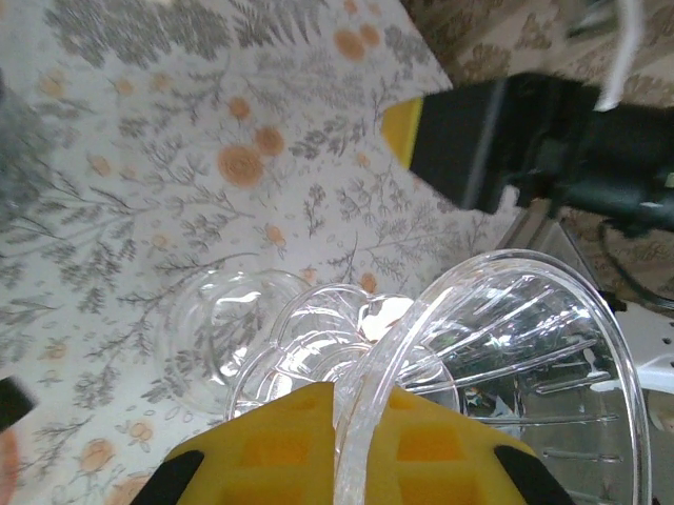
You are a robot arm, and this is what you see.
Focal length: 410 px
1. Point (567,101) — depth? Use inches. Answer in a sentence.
The estimated depth of point (567,101) from the camera is 7.0 in.
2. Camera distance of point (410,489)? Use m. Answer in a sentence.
The range from the camera to point (410,489) is 0.056 m.
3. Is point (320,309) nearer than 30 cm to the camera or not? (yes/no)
yes
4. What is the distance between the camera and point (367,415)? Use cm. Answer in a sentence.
The distance from the camera to point (367,415) is 7.4 cm.
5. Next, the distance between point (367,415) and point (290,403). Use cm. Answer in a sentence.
The 3D distance between point (367,415) and point (290,403) comes to 1.6 cm.
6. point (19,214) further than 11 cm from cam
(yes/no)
yes
